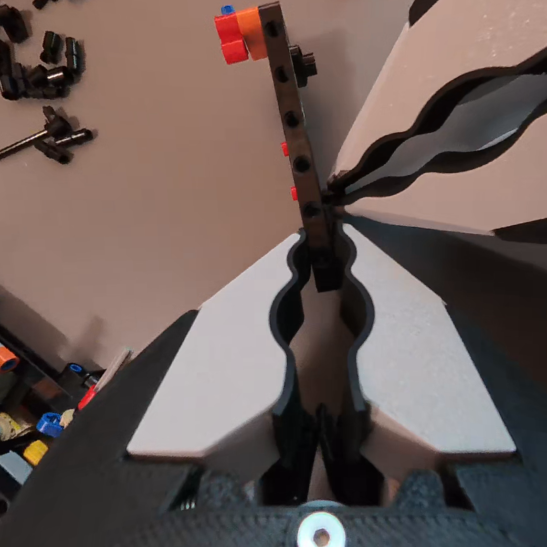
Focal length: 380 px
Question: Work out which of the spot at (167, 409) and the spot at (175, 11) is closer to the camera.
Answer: the spot at (167, 409)

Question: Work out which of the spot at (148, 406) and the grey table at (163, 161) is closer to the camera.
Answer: the spot at (148, 406)

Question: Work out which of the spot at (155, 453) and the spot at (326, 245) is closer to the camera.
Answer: the spot at (155, 453)

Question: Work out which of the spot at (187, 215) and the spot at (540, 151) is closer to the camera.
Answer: the spot at (540, 151)

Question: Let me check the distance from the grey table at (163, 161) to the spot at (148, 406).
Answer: about 5 inches

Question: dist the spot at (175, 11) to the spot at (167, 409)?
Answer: about 7 inches

